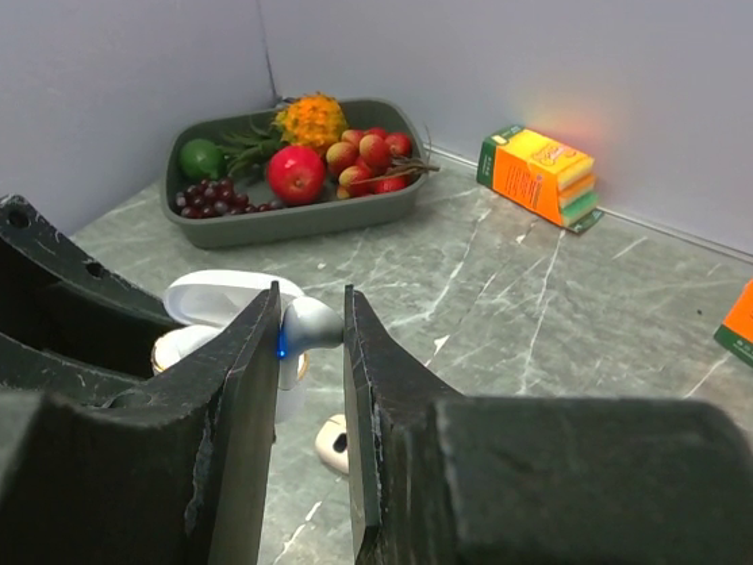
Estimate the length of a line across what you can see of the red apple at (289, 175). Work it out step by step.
Physical size ≈ 7.8 cm
Edge pixels: (266, 175), (325, 175)
Size in the image = 325 - 266 = 59 px
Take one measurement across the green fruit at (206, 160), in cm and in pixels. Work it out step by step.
Physical size ≈ 6.5 cm
Edge pixels: (179, 160), (223, 160)
Size in the image = 223 - 179 = 44 px
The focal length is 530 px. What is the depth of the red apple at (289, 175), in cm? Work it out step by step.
Distance from the camera = focal length · physical size / size in the image = 530 · 7.8 / 59 = 70.1 cm
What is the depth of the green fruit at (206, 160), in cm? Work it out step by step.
Distance from the camera = focal length · physical size / size in the image = 530 · 6.5 / 44 = 78.3 cm
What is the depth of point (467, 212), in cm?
71.4
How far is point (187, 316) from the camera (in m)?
0.194
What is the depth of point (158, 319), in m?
0.196
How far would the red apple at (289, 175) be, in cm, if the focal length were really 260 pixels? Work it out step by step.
Distance from the camera = focal length · physical size / size in the image = 260 · 7.8 / 59 = 34.4 cm
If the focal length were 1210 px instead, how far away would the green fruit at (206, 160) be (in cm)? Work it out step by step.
Distance from the camera = focal length · physical size / size in the image = 1210 · 6.5 / 44 = 178.8 cm
